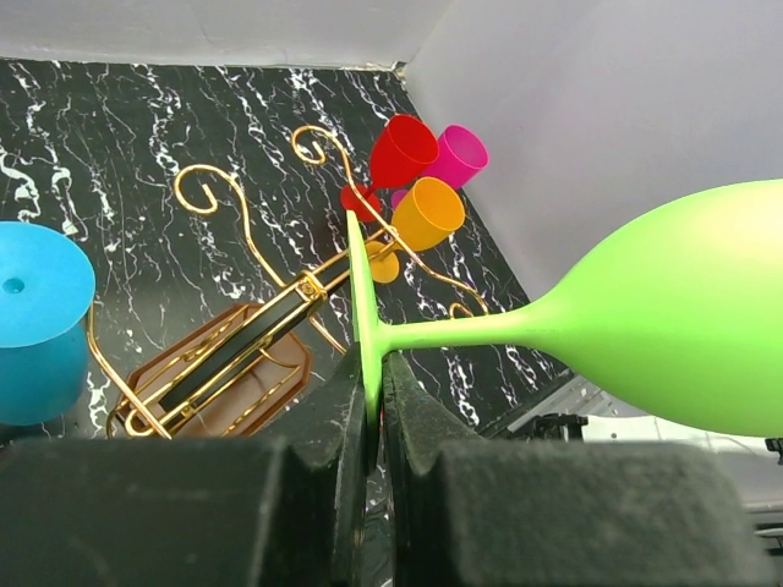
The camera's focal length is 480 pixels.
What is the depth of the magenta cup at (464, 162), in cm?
73.0
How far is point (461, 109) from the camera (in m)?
0.963
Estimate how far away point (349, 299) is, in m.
0.701
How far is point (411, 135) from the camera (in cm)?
69.6
